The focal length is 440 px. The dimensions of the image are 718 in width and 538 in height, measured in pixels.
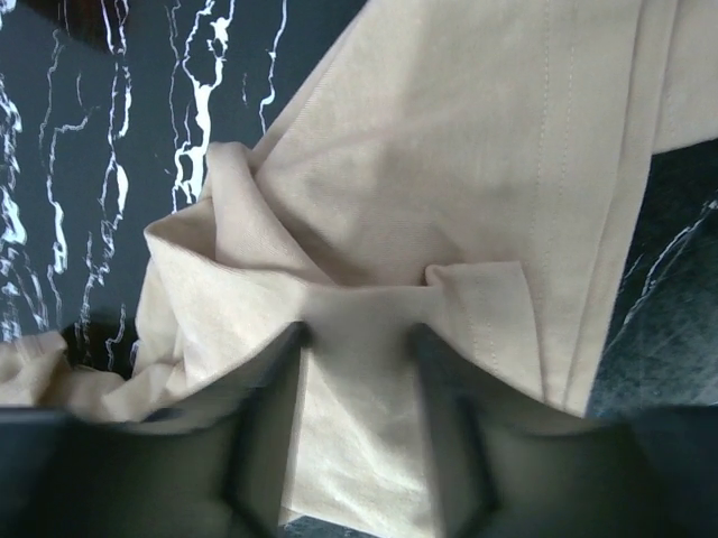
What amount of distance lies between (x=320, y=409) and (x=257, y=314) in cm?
4.0

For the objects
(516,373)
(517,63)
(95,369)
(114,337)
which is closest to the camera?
(517,63)

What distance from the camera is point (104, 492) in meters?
0.03

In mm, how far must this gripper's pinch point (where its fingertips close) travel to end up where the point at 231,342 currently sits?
53

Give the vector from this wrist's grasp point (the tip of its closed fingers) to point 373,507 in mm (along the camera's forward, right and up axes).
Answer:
(16, 5, -69)

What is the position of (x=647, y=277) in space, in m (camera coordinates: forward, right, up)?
(0.138, 0.090, -0.001)

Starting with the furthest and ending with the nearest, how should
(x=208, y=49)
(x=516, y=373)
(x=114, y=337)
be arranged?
(x=114, y=337), (x=208, y=49), (x=516, y=373)

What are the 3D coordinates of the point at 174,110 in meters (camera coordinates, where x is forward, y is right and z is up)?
(0.209, -0.091, 0.079)

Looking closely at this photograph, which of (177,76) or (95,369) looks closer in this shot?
(177,76)

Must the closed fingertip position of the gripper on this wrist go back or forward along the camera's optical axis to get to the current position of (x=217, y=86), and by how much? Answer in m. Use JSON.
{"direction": "forward", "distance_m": 0.045}

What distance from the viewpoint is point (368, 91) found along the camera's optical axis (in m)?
0.14

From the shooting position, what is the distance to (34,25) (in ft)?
0.78

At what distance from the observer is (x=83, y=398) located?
27.5 cm

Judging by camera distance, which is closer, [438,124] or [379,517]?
[438,124]

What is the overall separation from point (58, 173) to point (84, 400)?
0.468ft

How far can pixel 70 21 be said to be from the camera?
22.5 cm

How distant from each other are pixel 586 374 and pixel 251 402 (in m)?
0.12

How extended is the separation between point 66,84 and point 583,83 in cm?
25.9

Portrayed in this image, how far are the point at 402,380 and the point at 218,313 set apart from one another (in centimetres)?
7.4

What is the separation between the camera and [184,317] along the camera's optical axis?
178 mm

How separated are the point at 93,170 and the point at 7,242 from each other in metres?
0.13

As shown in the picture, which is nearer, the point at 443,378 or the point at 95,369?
the point at 443,378

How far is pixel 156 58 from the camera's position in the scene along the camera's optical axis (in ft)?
0.67

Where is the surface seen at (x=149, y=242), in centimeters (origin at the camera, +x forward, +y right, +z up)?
(17.4, -8.5, 1.2)

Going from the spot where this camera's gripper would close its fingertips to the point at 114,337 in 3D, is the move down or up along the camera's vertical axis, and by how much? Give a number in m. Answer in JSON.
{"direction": "down", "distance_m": 0.023}

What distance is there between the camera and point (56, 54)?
23.7 centimetres

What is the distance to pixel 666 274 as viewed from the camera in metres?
0.14
